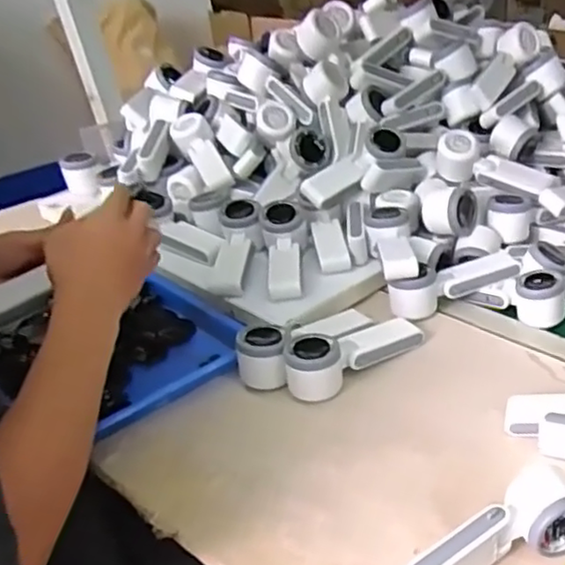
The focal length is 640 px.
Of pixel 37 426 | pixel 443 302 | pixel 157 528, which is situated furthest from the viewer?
pixel 443 302

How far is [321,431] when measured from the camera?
0.63 metres

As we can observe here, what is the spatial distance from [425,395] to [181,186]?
0.55 meters

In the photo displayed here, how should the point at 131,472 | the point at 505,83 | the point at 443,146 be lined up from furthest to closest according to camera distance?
the point at 505,83 > the point at 443,146 > the point at 131,472

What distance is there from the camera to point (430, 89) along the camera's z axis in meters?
1.02

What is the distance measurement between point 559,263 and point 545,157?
0.27 m

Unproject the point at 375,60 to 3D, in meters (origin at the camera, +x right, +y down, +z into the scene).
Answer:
(0.158, -0.342, 1.096)

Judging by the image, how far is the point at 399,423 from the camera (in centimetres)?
62.5

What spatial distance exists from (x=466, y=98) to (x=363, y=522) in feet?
2.33

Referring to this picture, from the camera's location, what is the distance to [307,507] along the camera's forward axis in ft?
1.81

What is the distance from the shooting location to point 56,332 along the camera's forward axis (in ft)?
1.90

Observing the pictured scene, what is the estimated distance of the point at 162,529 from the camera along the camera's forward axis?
551 mm

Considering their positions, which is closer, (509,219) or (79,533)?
(79,533)

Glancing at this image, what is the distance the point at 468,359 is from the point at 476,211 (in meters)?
0.25

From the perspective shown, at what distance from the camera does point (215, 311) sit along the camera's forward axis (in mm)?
825

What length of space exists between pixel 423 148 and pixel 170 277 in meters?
0.40

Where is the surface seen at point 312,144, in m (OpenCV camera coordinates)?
(0.052, -0.184, 0.962)

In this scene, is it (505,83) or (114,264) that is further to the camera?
(505,83)

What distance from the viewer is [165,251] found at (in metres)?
0.92

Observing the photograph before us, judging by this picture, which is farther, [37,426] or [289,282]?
[289,282]

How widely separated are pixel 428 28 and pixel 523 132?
0.23 meters

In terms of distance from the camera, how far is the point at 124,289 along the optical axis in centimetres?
64.6

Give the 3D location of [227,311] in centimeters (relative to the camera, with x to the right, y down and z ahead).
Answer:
(-6.0, 4.1, 81.1)
